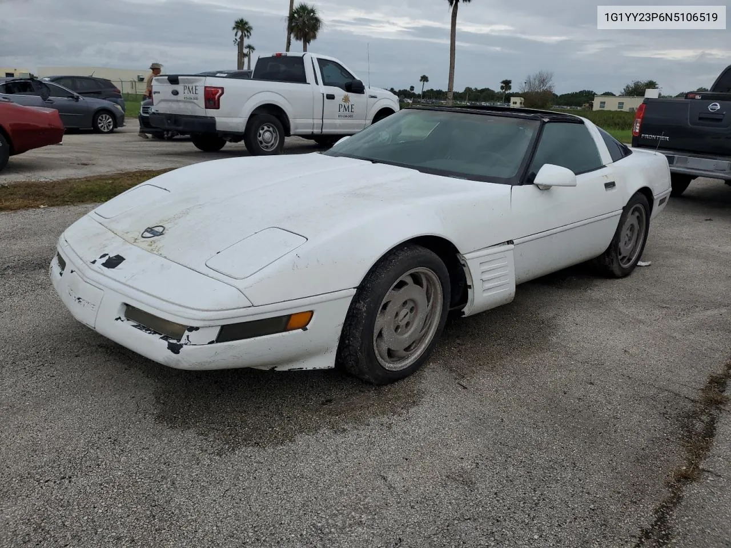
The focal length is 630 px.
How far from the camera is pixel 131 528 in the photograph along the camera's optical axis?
200 cm

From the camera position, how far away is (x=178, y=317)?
2.38 meters

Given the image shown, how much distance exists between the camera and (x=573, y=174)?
143 inches

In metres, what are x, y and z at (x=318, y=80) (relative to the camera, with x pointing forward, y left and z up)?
(10.97, 0.81, 3.39)

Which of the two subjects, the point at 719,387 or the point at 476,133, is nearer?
the point at 719,387

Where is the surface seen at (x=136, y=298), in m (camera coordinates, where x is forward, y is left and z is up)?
(2.50, 0.91, -0.10)

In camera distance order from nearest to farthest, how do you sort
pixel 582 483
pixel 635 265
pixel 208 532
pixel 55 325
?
pixel 208 532
pixel 582 483
pixel 55 325
pixel 635 265

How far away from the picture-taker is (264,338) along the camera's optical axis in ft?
8.18

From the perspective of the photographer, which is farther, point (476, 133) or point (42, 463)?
point (476, 133)

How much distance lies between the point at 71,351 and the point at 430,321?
5.99 feet

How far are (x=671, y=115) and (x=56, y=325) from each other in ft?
23.9

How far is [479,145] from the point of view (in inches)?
153

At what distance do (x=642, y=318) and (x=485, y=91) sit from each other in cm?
7792

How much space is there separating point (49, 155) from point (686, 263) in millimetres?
9367

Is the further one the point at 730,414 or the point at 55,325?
the point at 55,325

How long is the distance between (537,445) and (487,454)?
236 mm

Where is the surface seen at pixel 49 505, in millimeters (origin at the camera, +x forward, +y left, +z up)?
(2072, 1042, -765)

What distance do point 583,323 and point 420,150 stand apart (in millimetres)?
1512

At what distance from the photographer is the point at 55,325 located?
3.48 metres

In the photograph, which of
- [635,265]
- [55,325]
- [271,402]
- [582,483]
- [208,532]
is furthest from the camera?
[635,265]

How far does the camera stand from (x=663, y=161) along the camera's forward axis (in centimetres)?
539

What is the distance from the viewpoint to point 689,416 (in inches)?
114

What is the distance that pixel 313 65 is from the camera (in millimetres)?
10922
